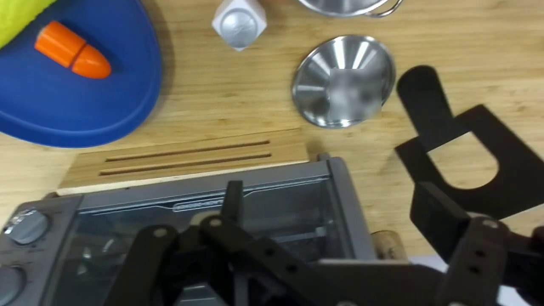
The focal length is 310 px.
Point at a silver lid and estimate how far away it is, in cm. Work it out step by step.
Location: (344, 77)
Edges: (297, 108), (390, 55)
Apparent span = sqrt((390 - 297)**2 + (108 - 55)**2) = 107 px
Real span ~ 12.1 cm
Distance from the camera = focal length * real span / apparent span = 310 * 12.1 / 107 = 35.1 cm
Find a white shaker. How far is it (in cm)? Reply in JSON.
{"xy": [239, 24], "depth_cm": 25.8}
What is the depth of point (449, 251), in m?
0.130
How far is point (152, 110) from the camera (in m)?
0.388
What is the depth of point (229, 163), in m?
0.379
